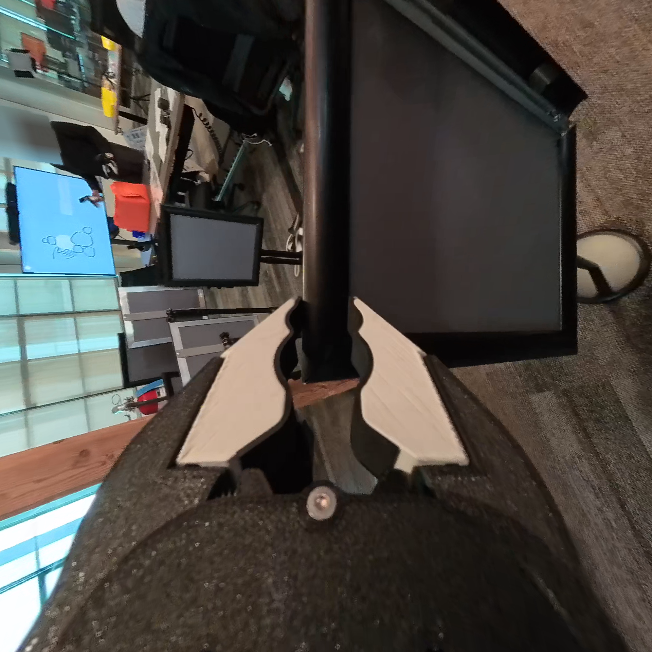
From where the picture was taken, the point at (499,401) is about 118.7 cm away.
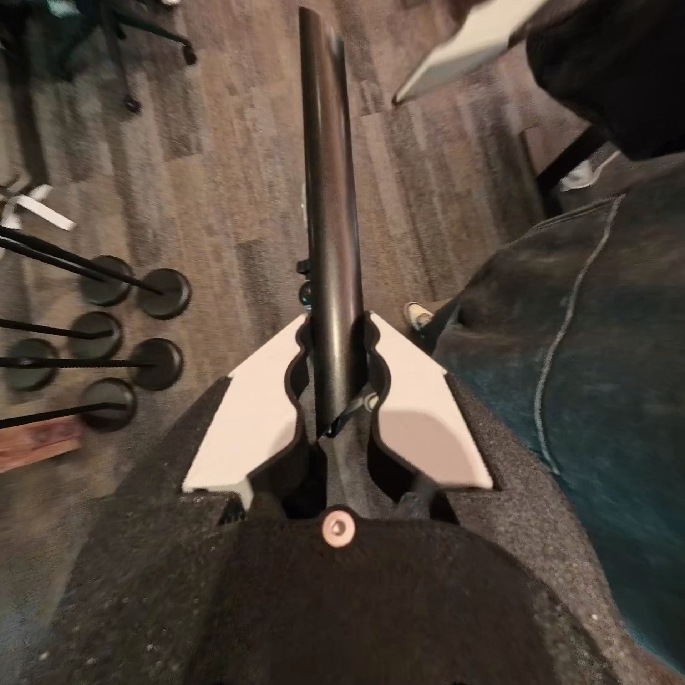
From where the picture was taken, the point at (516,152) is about 142.0 cm away.
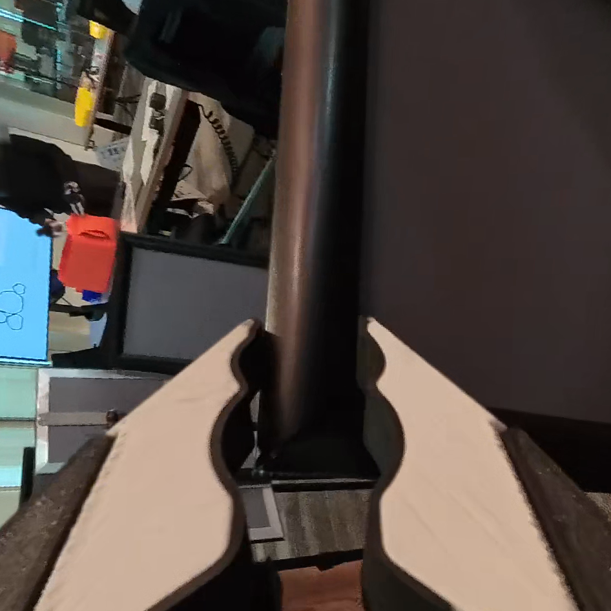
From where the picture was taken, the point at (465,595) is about 6.2 cm away.
